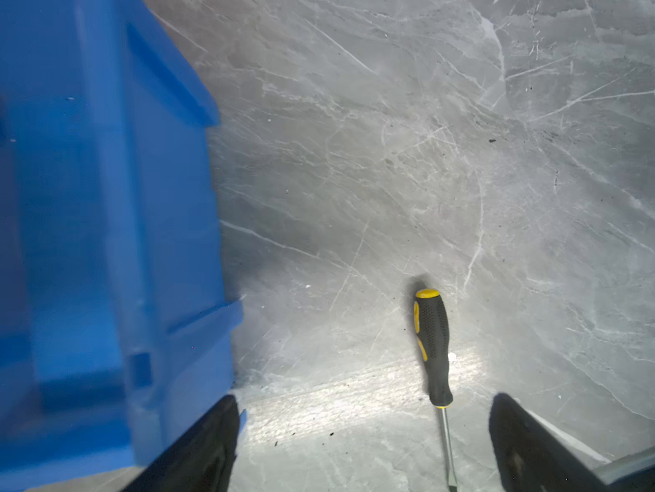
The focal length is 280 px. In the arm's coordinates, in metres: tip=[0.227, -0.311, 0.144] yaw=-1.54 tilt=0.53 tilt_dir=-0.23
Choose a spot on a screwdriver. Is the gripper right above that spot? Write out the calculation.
Screwdriver: at (434, 351)
Where the gripper would land: (342, 327)
Error right in the picture ≈ 0.066 m
Error up in the picture ≈ -0.014 m
Picture right, in the arm's axes = (cos(yaw), sin(yaw)) = (cos(-1.54), sin(-1.54)) = (0.031, -1.000)
Picture up, in the arm's axes = (-sin(yaw), cos(yaw)) = (1.000, 0.031)
Move = error right × picture right + error up × picture up = 0.066 × (0.031, -1.000) + (-0.014) × (1.000, 0.031) = (-0.012, -0.066) m
Goal = tip + move = (0.227, -0.311) + (-0.012, -0.066) = (0.215, -0.377) m
Distance to move = √((-0.012)² + (-0.066)²) = 0.067 m
Lined up (within 0.02 m)? 0.067 ≥ 0.02, so no
